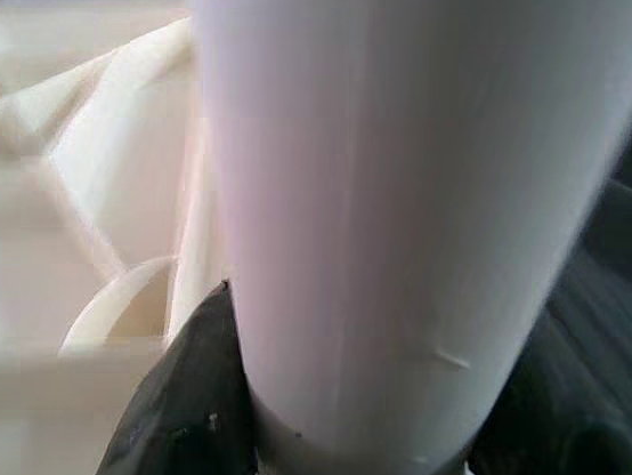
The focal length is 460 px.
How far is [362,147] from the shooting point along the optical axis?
0.174ft

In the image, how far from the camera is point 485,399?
5.9 centimetres

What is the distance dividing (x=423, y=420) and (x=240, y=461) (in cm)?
2.5

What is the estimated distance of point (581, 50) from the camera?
0.158 feet

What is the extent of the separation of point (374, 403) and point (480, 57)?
0.130 ft

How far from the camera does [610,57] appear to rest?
49mm

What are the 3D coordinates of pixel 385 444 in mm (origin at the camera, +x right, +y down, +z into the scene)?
(9, 26, 57)

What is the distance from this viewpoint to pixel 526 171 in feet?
0.176

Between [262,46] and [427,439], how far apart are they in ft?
0.170

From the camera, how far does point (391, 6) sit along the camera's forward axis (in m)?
0.045

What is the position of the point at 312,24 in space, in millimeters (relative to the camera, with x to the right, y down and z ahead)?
(0, -23, 49)

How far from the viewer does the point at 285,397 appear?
6.0cm

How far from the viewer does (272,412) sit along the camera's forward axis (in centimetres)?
6.3

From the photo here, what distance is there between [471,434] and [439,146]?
0.039 metres
